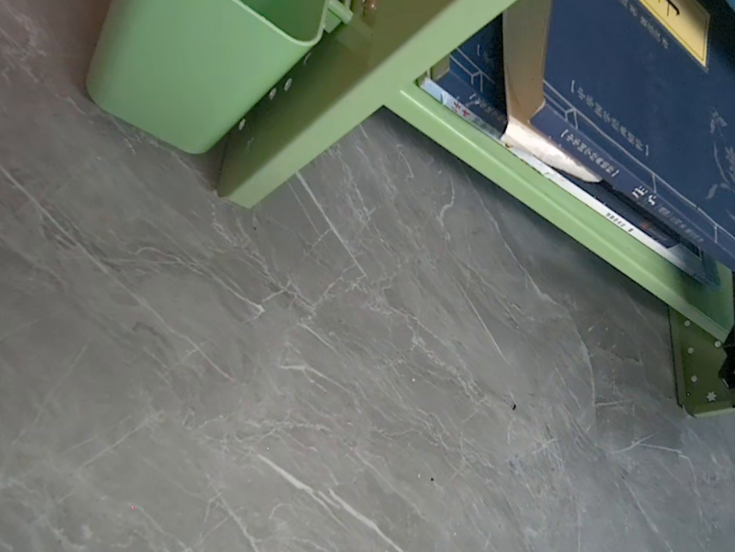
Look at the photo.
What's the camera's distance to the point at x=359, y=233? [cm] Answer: 35.5 cm.
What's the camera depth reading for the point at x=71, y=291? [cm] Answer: 25.6 cm.
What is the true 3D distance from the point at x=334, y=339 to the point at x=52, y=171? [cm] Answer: 14.0 cm.
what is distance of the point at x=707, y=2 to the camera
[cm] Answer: 27.6 cm.
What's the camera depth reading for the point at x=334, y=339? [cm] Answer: 32.3 cm.
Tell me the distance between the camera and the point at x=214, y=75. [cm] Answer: 24.1 cm.
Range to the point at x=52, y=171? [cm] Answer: 26.6 cm.
